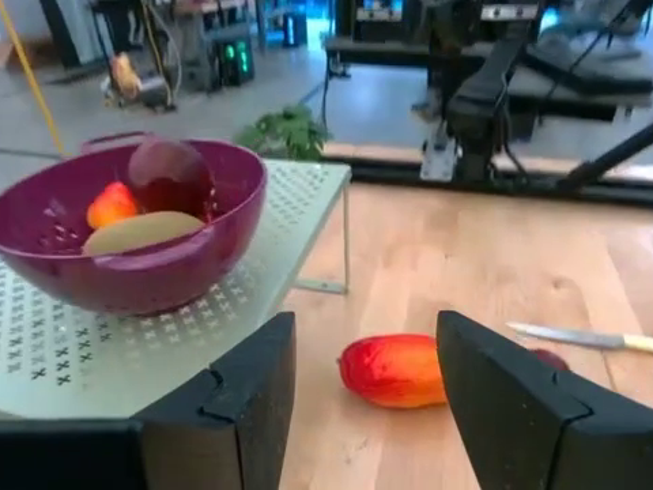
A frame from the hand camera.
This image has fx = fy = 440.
1. Distance of the spot at pixel (474, 428) from the lens?
It's 8.5 centimeters away.
2. The spot at pixel (310, 27) is how far from the camera?
About 580.0 centimeters from the camera.
3. Relative to the camera, is the spot at pixel (218, 101) farther off than the spot at pixel (581, 384)? True or false?
True
